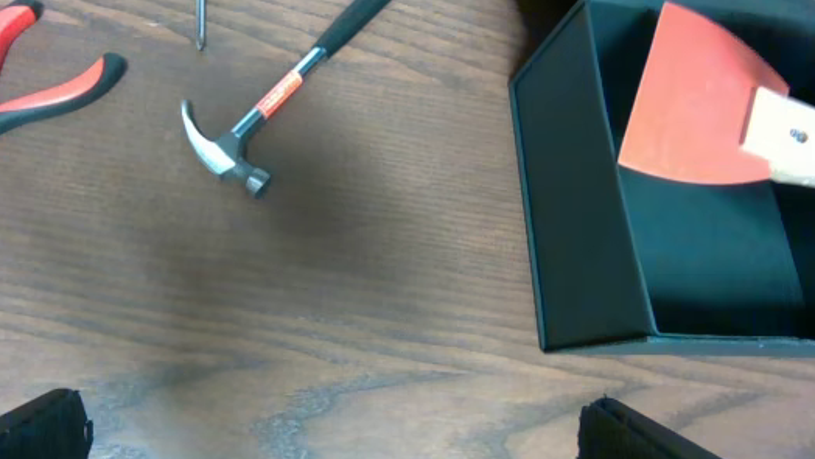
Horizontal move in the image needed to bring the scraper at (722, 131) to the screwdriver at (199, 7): left.
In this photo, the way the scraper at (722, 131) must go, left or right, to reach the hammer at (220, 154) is left.
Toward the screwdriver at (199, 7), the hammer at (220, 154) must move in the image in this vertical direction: up.
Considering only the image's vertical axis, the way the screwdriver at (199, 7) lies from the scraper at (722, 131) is up.
